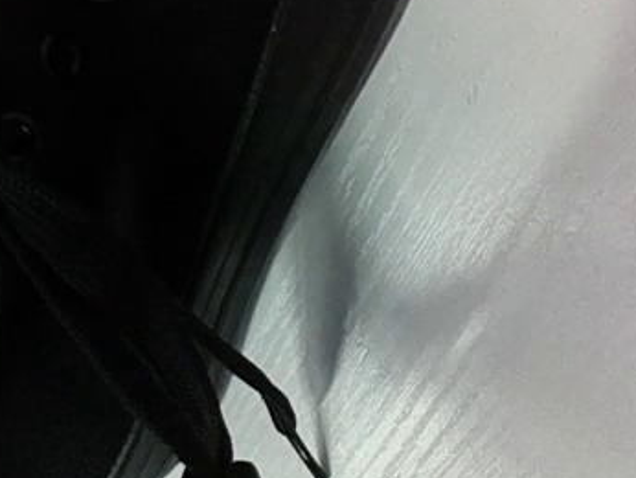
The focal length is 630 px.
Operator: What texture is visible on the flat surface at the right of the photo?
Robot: A fine, streaky, wood-like grain
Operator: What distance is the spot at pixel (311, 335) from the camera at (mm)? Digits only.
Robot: 138
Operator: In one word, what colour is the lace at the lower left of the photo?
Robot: Black
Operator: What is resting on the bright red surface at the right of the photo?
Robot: The surface is white, not red.
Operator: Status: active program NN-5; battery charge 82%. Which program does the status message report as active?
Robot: The status message reports that program NN-5 is active.
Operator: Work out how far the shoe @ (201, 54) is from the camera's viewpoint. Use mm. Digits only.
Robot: 101
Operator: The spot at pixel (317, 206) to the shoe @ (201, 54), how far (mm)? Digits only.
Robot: 44
